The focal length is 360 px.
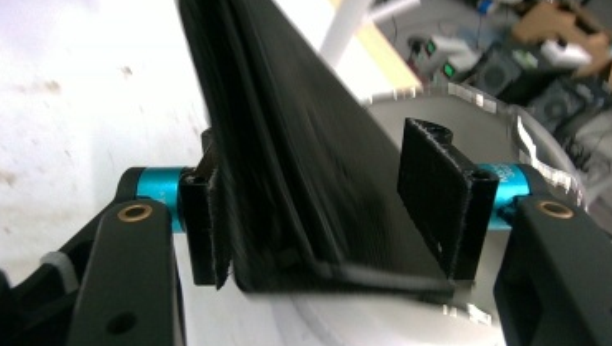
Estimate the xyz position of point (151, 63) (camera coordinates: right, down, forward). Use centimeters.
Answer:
(-12.4, -8.8, 28.2)

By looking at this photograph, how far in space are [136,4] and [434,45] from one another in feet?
5.157

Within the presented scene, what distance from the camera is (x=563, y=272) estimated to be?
0.057 meters

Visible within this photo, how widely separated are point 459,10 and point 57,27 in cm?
262.2

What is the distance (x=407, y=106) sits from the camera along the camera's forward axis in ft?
0.692

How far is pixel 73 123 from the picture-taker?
0.228 metres

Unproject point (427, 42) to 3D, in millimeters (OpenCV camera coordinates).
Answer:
(570, -614, 1695)

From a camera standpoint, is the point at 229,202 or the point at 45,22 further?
the point at 45,22

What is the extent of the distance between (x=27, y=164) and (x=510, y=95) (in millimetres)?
1528

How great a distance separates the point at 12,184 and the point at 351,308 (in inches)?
7.98

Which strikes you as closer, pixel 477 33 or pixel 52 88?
pixel 52 88

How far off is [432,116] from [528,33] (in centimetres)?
243.3

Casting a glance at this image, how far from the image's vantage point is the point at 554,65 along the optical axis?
4.453 feet

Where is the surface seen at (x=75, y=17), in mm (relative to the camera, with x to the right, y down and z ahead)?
(-188, -127, 283)

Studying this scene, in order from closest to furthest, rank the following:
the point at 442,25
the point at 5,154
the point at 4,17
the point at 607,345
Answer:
the point at 607,345, the point at 5,154, the point at 4,17, the point at 442,25

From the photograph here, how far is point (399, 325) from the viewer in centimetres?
21.0

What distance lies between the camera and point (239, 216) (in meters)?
0.086

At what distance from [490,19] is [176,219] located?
9.643 feet

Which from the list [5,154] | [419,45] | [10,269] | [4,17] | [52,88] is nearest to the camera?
[10,269]

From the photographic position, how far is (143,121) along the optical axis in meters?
0.248

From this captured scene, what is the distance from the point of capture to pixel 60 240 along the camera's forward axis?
186mm

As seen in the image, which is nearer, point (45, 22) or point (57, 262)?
point (57, 262)

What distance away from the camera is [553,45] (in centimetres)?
140.2
